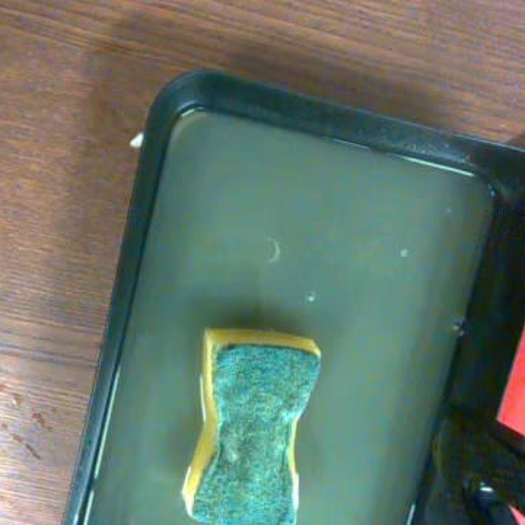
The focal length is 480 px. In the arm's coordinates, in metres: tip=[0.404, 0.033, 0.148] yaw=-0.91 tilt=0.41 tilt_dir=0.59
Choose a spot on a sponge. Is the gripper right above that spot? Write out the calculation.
Sponge: at (258, 378)
Going straight down, the gripper lands at: (196, 313)
Gap right in the image ≈ 0.030 m
Gap up in the image ≈ -0.027 m
Image right, in the arm's axes = (cos(yaw), sin(yaw)) = (cos(-0.91), sin(-0.91)) = (0.614, -0.790)
Image up, in the arm's axes = (-sin(yaw), cos(yaw)) = (0.790, 0.614)
Move = gap right × image right + gap up × image up = 0.030 × (0.614, -0.790) + (-0.027) × (0.790, 0.614) = (-0.003, -0.040) m
New position = tip + move = (0.404, 0.033) + (-0.003, -0.040) = (0.401, -0.007) m
Distance to move = √((-0.003)² + (-0.040)²) = 0.040 m
Lined up (within 0.02 m)? 0.040 ≥ 0.02, so no
